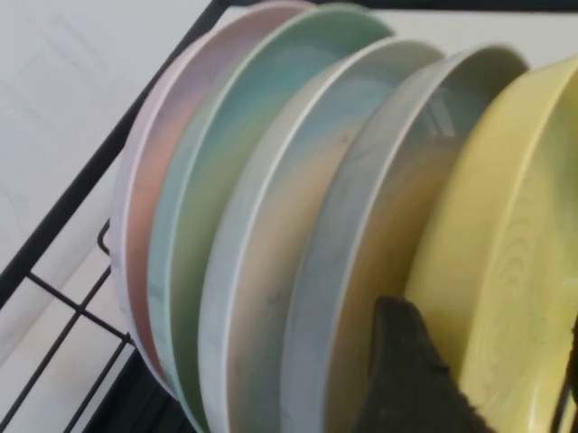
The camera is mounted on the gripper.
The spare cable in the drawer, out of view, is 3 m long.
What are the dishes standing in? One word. Rack
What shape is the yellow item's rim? round and curved
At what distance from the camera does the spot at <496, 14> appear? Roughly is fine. 44cm
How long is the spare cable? The spare cable is 3 m long.
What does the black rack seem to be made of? coated metal wire
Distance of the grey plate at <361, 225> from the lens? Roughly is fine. 11cm
